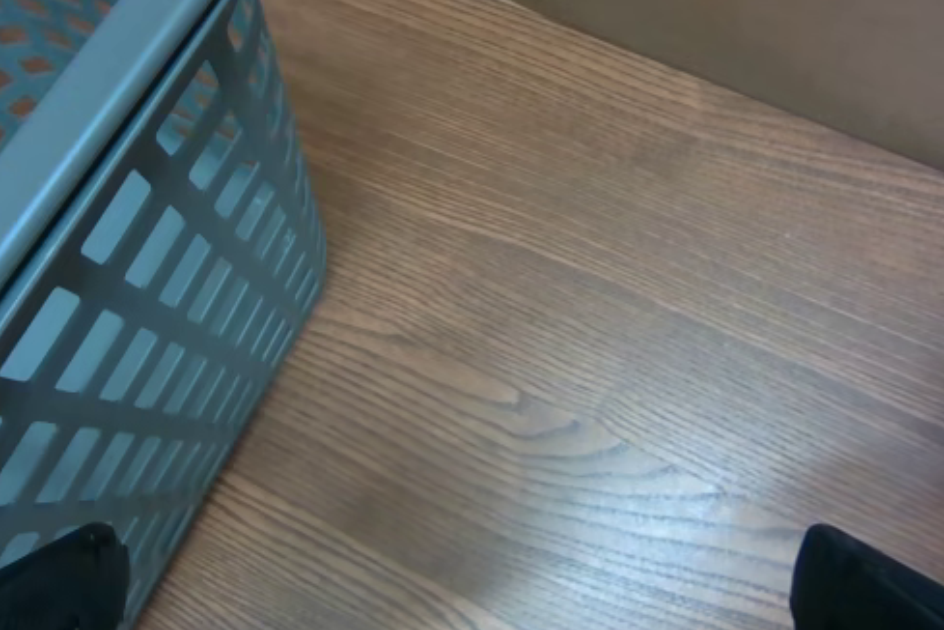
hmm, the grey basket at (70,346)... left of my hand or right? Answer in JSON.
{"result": "left"}

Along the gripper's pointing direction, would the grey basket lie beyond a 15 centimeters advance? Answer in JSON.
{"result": false}

